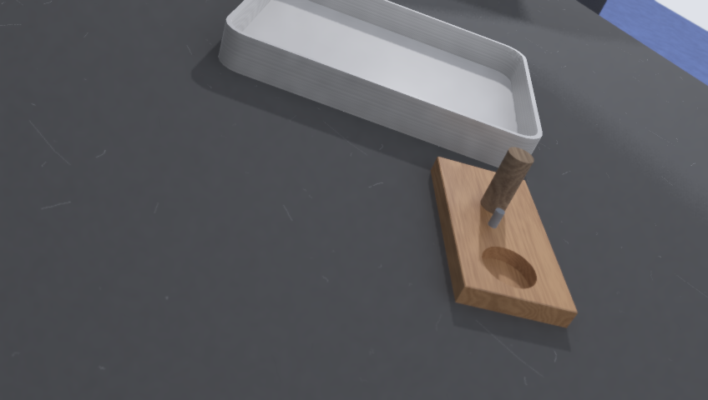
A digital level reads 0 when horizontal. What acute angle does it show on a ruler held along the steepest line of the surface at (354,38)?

0 deg.

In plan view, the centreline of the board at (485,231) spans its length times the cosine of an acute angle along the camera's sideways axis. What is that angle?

90 deg.

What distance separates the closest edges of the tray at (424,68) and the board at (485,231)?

2.7 cm.

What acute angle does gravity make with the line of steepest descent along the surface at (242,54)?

0 deg.

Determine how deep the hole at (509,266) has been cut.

0.9 cm.

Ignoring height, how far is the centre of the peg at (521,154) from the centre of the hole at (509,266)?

5.1 cm.

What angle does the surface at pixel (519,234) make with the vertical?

90 deg.

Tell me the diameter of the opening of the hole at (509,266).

3.0 cm.

